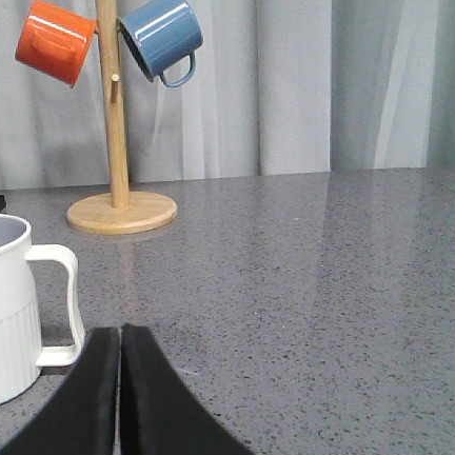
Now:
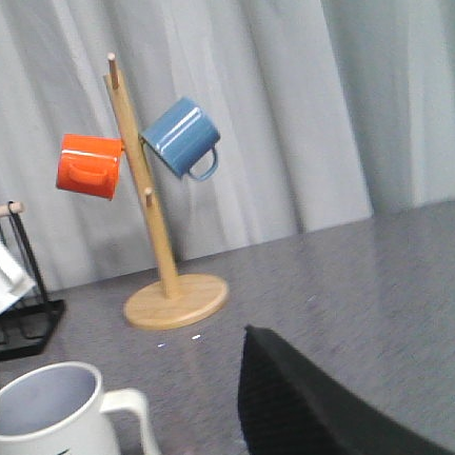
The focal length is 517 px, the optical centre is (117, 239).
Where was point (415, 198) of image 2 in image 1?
[375, 159]
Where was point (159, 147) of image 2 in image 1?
[137, 37]
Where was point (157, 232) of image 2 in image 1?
[117, 134]
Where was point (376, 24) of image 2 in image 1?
out of view
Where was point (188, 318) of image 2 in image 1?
[132, 226]
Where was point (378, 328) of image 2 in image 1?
[322, 256]
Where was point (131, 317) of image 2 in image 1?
[73, 218]
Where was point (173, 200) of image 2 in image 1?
[136, 116]
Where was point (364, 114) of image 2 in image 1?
[347, 62]
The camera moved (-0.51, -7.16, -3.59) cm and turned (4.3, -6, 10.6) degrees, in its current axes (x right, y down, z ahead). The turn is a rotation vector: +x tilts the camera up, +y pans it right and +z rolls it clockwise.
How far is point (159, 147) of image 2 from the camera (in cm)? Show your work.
In image 1: (137, 37)
Lens distortion: small
Without the rotation = (137, 37) rotated by (-4.3, 6, -10.6) degrees = (157, 74)
Shift in y = 74 − 147 = -73 px
Pixels from centre = 74 − 239 = -165 px
Depth = (focal length × move down − pixels from centre × move ahead) ÷ shift = (517 × (-7.16) − (-165) × (-3.59)) ÷ (-73) = (-3701.72 − 592.35) ÷ (-73) = -4294.07 ÷ (-73) = 58.8 cm
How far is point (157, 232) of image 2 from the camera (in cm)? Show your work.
In image 1: (117, 134)
Lens distortion: small
Without the rotation = (117, 134) rotated by (-4.3, 6, -10.6) degrees = (155, 170)
Shift in y = 170 − 232 = -62 px
Pixels from centre = 170 − 239 = -69 px
Depth = (focal length × move down − pixels from centre × move ahead) ÷ shift = (517 × (-7.16) − (-69) × (-3.59)) ÷ (-62) = (-3701.72 − 247.71) ÷ (-62) = -3949.43 ÷ (-62) = 63.7 cm
